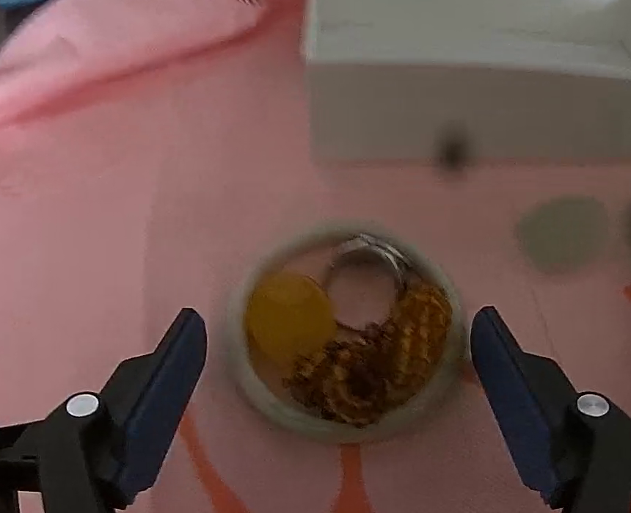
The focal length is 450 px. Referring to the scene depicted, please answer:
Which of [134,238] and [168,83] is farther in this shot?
[168,83]

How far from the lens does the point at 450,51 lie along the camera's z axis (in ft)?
0.640

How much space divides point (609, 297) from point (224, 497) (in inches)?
5.24

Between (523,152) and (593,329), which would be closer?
(593,329)

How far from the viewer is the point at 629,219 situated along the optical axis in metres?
0.141

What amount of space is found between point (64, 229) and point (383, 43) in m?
0.166

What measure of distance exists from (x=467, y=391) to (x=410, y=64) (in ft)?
0.321

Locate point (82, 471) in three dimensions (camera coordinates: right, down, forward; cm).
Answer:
(-3.6, 3.4, 5.8)

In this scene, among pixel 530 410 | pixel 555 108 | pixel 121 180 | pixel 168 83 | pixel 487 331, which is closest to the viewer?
pixel 530 410

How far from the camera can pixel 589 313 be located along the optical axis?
4.97 inches

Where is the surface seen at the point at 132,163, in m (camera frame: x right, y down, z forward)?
(-0.074, -0.036, 0.169)

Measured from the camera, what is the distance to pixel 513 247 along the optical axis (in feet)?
0.461

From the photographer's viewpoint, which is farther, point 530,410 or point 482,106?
point 482,106

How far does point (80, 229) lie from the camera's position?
0.507 feet

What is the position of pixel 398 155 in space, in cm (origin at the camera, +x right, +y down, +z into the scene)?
(3.0, -3.6, 15.8)

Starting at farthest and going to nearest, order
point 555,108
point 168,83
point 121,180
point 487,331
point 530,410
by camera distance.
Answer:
point 168,83 > point 121,180 > point 555,108 > point 487,331 > point 530,410

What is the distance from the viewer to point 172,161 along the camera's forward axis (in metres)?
0.168

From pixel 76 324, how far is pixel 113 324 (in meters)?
0.014

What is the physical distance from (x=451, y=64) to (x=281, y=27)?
118 millimetres

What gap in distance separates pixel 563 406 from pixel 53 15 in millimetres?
239

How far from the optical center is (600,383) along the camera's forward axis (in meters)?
0.115

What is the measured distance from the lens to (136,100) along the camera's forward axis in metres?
0.189

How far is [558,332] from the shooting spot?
0.125 metres
